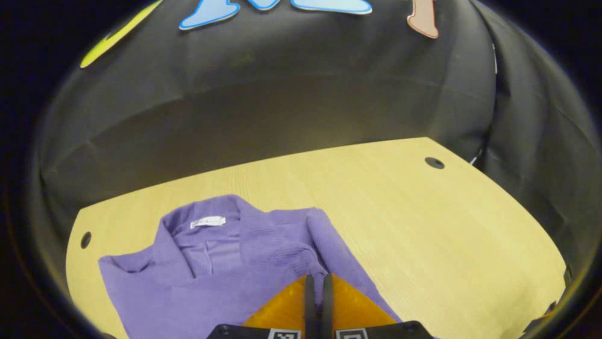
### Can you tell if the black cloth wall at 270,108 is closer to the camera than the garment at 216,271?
No

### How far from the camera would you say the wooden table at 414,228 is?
0.226 m

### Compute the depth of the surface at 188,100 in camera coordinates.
0.305 m

